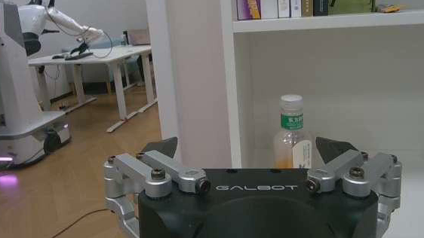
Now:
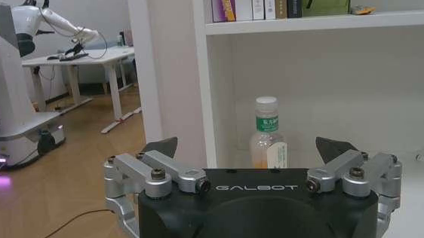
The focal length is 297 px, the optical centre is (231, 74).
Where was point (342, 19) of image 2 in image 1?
[367, 17]
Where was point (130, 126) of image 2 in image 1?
[135, 126]
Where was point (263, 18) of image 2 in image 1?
[289, 16]
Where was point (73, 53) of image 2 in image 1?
[78, 52]
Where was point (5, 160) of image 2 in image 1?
[12, 159]
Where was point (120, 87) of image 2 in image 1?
[124, 86]
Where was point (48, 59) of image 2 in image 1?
[53, 58]
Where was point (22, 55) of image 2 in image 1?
[28, 54]
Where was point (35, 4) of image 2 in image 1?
[40, 3]
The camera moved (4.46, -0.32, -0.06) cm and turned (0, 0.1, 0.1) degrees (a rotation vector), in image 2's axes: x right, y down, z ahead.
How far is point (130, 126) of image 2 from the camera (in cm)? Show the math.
Same point in image 1: (135, 126)
Lens distortion: small
With the camera's turn undone = (135, 126) rotated by (0, -0.1, -0.1) degrees = (135, 126)
Shift in x = 135 − 130 = 5 px, too small to triangulate
Depth by eye ≈ 310.1 cm
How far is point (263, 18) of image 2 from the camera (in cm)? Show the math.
Same point in image 1: (289, 16)
Lens distortion: small
With the camera's turn undone = (289, 16) rotated by (0, -0.1, -0.1) degrees = (288, 16)
Shift in x = 288 − 263 = 25 px
Pixels from centre = 288 − 231 = 57 px
Depth = (focal length × move right − pixels from centre × move ahead) ÷ shift = (297 × 4.46 − 57 × (-0.06)) ÷ 25 = (1324.62 − (-3.42)) ÷ 25 = 1328.04 ÷ 25 = 53.1 cm
